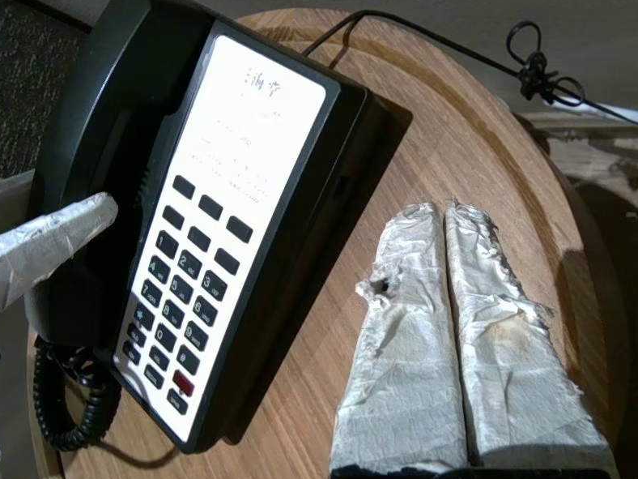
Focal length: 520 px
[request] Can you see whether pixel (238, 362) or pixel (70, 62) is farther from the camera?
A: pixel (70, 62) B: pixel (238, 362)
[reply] A
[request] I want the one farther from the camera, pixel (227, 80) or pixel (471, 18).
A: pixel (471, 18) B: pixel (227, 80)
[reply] A
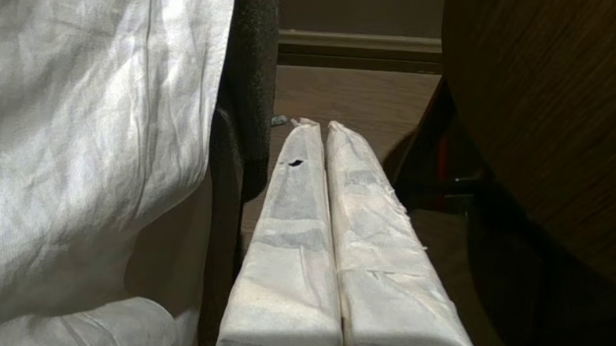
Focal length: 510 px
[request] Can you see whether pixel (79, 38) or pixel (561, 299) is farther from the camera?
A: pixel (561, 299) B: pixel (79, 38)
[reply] A
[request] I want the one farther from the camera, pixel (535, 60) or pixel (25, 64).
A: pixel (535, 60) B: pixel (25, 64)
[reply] A
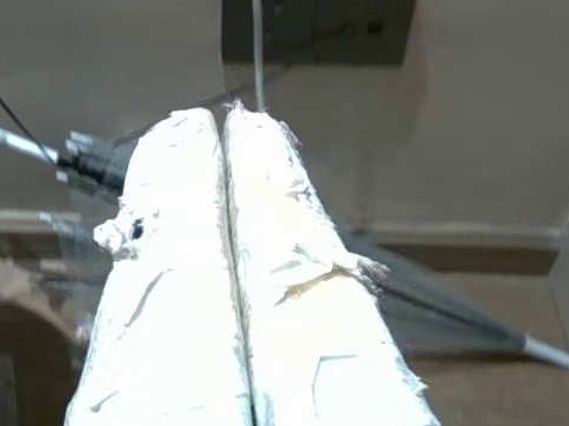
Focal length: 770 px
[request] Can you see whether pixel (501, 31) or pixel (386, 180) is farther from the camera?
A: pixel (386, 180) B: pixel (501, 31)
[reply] A
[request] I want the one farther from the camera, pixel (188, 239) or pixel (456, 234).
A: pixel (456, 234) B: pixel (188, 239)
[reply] A
